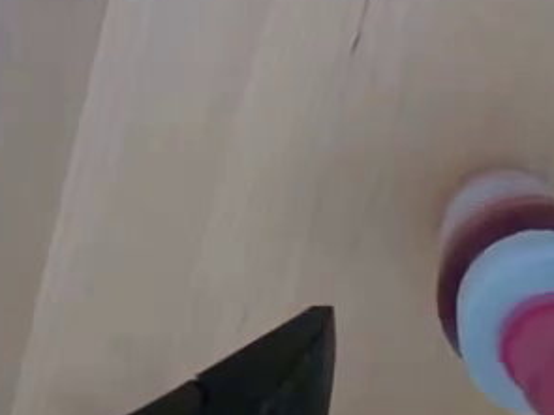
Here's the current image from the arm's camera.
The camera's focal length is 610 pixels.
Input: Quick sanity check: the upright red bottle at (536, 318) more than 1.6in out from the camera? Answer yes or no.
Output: yes
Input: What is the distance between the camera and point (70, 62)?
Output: I'd say 7.8in.
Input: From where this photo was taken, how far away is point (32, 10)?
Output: It's roughly 7.8in from the lens.
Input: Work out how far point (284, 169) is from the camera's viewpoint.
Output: About 7.3in from the camera.
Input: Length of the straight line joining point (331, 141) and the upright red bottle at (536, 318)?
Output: About 4.2in, straight-line.
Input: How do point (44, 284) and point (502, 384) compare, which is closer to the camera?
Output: Point (502, 384) is the nearer one.
